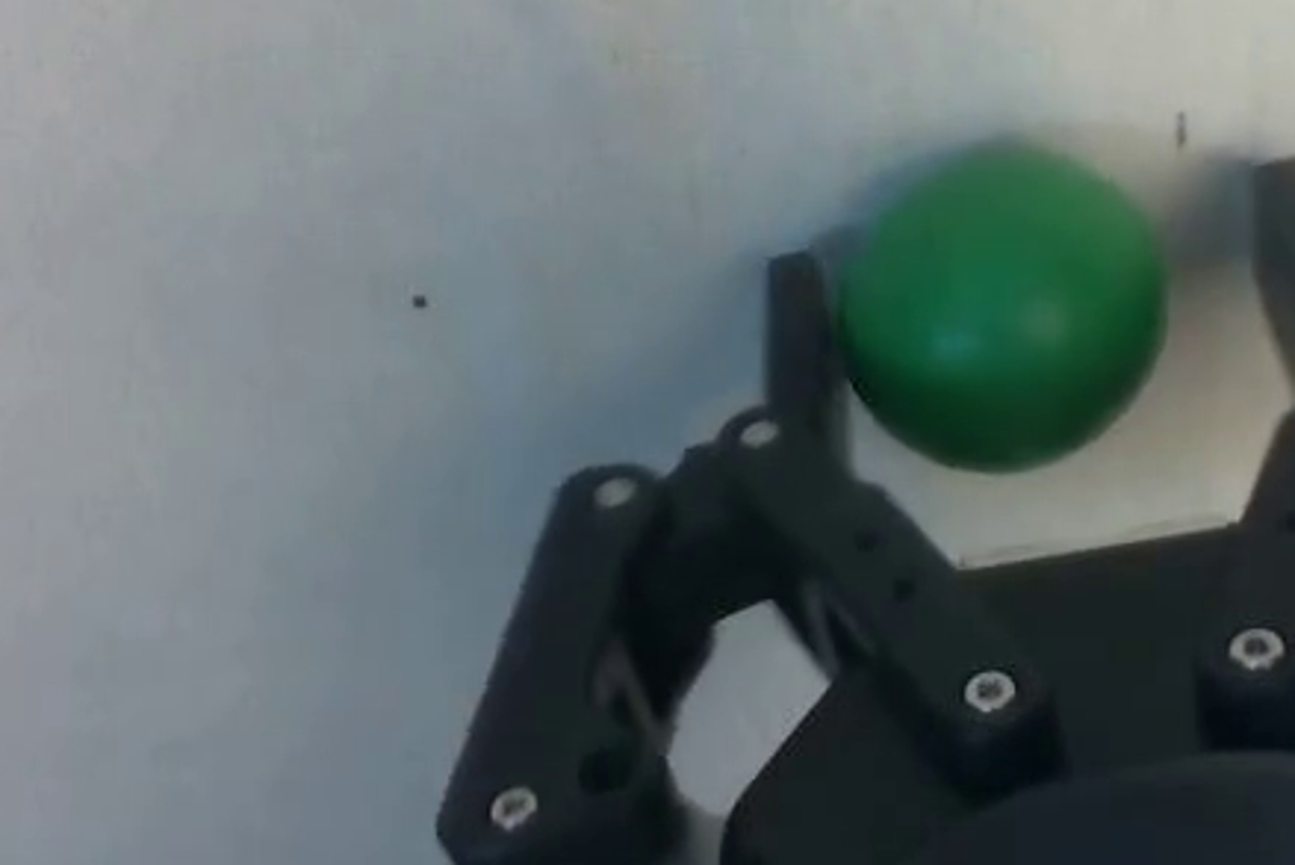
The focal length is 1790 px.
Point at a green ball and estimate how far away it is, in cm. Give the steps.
Position in the image: (1004, 305)
Edges: (876, 417), (1135, 198)
Size in the image = √((1135 − 876)² + (417 − 198)²) = 339 px
True size ≈ 4.4 cm
Depth = focal length × true size ÷ size in the image = 1790 × 4.4 ÷ 339 = 23.2 cm
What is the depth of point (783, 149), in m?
0.25
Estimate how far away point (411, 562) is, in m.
0.30
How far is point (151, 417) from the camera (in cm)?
28.3
